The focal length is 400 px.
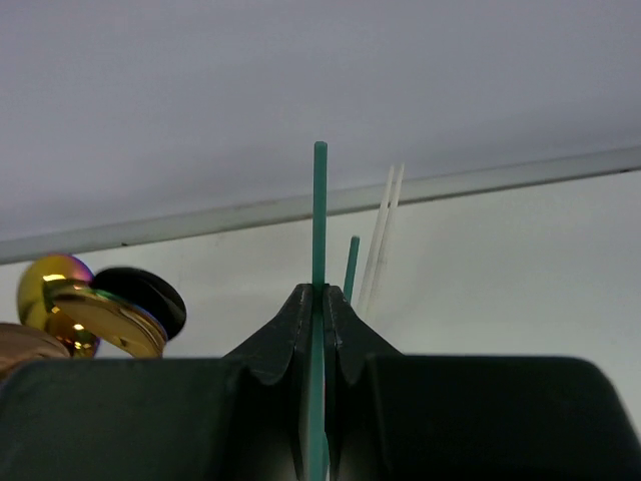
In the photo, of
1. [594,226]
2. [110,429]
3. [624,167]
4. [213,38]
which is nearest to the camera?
[110,429]

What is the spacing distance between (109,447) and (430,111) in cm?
30.5

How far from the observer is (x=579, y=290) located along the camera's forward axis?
0.304 m

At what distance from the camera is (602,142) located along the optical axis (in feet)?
1.130

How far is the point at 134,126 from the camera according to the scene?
28.3 centimetres

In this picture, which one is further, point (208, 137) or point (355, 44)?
point (208, 137)

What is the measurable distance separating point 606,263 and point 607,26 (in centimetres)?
17.3

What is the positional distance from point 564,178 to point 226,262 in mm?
318

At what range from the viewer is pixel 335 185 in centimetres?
36.8

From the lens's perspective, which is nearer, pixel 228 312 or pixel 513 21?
pixel 513 21

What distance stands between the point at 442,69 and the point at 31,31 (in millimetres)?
246

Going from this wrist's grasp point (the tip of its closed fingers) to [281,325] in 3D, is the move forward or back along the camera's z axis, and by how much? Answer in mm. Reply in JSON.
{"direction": "back", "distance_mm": 48}

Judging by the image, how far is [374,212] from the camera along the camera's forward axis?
36.2cm

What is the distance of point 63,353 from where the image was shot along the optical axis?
6.27 inches

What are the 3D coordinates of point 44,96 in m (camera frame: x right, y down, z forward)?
(-0.177, -0.092, 0.253)

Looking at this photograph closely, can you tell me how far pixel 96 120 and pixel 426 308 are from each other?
0.281 meters

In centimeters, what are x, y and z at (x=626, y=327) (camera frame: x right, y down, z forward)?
(22.7, 6.5, 28.6)

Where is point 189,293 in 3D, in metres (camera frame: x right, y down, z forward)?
(-0.111, 0.047, 0.345)

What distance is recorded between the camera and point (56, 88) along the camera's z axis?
0.817ft

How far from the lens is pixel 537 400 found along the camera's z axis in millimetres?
31

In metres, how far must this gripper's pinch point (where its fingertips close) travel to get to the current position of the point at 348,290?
0.183

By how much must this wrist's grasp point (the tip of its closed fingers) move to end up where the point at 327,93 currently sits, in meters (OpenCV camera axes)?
(0.007, -0.121, 0.123)

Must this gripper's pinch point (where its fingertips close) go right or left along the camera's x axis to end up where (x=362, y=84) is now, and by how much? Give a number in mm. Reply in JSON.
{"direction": "right", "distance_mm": 31}

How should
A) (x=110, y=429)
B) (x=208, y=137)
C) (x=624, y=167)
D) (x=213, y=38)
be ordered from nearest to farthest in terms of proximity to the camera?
(x=110, y=429), (x=213, y=38), (x=208, y=137), (x=624, y=167)

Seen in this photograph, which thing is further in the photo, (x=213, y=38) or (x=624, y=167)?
(x=624, y=167)

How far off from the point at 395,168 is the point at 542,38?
0.143 m

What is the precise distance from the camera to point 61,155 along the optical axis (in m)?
0.303
